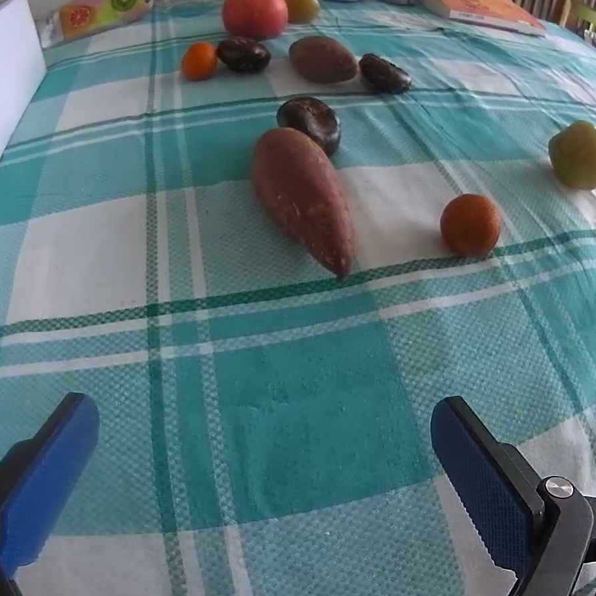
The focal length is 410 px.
- the sweet potato seen at (x=294, y=180) physical width: 3.5 centimetres
- closest to lens, the orange seen at (x=469, y=222) or the dark round fruit seen at (x=309, y=116): the orange
- closer to viewer the sweet potato seen at (x=294, y=180) vs the red fruit seen at (x=257, y=14): the sweet potato
- range to the green fruit seen at (x=581, y=156): 21.2 centimetres
